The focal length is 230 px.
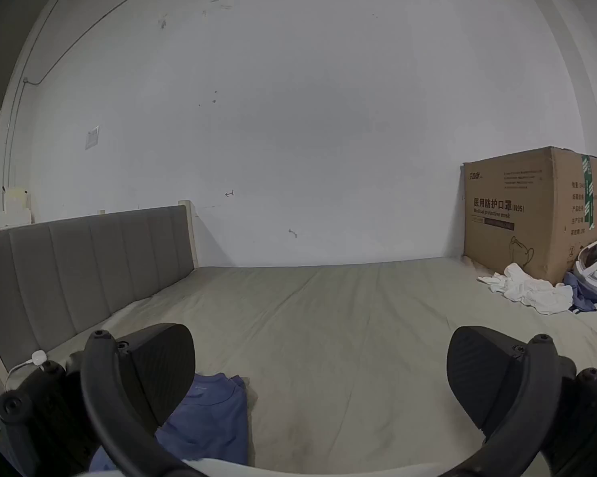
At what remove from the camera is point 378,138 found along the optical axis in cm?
100.8

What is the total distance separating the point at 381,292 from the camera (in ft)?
2.458

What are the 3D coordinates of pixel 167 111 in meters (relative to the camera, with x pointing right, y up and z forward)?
(-0.855, 0.770, 1.154)

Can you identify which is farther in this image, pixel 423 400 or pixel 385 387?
pixel 385 387

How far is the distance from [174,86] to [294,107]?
2.772ft

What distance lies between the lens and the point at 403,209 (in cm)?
105.7

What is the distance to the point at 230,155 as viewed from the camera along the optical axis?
114.4cm

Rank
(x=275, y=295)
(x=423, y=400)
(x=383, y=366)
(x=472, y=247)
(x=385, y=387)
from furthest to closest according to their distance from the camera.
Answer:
(x=472, y=247) > (x=275, y=295) > (x=383, y=366) > (x=385, y=387) > (x=423, y=400)

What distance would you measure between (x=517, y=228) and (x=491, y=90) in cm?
93.2

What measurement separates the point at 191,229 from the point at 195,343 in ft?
2.759

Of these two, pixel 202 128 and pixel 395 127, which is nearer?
pixel 395 127

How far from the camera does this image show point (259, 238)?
1.201m

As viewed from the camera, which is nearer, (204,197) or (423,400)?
(423,400)

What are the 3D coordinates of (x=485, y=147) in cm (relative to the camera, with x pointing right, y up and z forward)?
(103.0, 49.3, 90.7)

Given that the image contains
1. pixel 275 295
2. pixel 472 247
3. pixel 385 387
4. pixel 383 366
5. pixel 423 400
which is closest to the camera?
pixel 423 400

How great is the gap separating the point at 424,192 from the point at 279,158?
76.2 centimetres

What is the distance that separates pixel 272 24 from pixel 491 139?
4.846 ft

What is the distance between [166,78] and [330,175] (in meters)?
1.298

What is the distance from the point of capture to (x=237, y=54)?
3.360 ft

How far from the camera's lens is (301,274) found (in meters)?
1.033

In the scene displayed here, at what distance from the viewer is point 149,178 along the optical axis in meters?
1.250

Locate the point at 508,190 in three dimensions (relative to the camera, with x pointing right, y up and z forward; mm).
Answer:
(811, 169, 615)

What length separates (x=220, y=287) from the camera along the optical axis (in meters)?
0.935
